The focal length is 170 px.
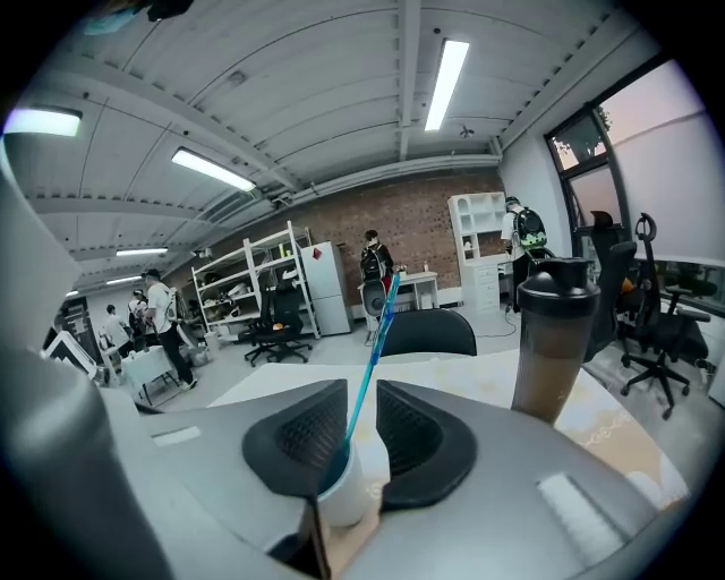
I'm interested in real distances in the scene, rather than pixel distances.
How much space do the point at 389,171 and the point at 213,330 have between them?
5300 mm

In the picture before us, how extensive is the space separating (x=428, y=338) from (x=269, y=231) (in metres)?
3.759

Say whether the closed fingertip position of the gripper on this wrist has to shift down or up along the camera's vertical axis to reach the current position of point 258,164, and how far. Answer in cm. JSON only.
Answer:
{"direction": "up", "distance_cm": 179.5}

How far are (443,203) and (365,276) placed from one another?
2.038m

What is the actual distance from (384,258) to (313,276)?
1.185 metres

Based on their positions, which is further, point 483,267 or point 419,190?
point 419,190

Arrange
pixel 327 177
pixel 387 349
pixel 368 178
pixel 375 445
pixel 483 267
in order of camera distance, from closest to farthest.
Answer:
pixel 375 445 → pixel 387 349 → pixel 483 267 → pixel 368 178 → pixel 327 177

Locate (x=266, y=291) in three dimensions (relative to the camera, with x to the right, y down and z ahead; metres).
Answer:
(-1.515, -0.059, 2.526)

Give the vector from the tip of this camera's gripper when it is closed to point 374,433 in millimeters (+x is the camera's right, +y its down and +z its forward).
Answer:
(26, 159, 116)

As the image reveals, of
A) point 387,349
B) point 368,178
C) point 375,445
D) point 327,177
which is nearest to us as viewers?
point 375,445

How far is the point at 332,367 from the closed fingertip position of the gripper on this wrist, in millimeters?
366

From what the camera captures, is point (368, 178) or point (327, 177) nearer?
point (368, 178)

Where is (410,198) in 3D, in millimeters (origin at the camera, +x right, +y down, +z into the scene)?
(857, -1711, 2748)

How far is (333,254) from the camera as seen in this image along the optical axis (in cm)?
257.0

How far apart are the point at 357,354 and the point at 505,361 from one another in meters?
1.938

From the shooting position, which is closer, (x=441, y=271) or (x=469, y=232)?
(x=469, y=232)

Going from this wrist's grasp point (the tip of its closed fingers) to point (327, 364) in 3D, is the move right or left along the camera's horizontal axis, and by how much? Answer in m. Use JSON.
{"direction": "left", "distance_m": 0.407}

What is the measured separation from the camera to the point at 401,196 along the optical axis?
2765mm

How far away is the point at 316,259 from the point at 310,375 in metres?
2.390

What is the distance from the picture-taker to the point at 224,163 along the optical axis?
1.610 meters

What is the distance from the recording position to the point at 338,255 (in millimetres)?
2858

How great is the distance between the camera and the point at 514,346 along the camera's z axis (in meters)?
1.390

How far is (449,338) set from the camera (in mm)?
662

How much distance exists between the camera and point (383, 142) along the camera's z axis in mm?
2126

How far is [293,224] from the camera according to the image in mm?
3168

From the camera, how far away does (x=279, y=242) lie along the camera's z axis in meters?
3.042

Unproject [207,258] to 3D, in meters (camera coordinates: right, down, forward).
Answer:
(-3.643, -0.865, 3.209)
